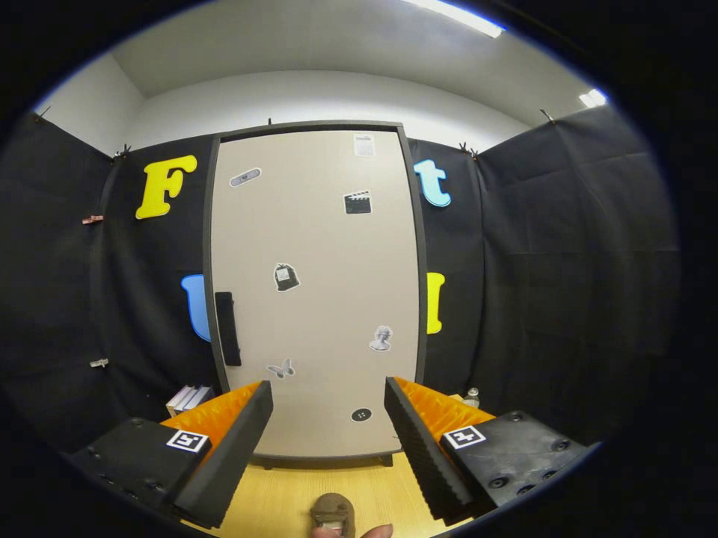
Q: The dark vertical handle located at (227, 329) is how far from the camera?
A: 0.395m
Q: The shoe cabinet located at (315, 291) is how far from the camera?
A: 0.422m
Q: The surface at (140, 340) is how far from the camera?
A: 0.625m
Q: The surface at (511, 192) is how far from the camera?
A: 0.928m
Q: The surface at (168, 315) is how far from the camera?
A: 0.704m
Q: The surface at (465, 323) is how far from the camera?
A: 1.099m
